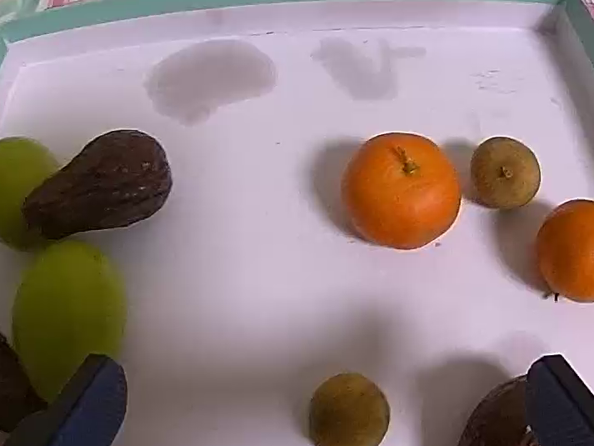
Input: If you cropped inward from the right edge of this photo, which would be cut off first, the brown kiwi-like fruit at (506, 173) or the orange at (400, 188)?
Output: The brown kiwi-like fruit
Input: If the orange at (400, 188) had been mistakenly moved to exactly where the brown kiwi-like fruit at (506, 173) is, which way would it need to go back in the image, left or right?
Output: Left
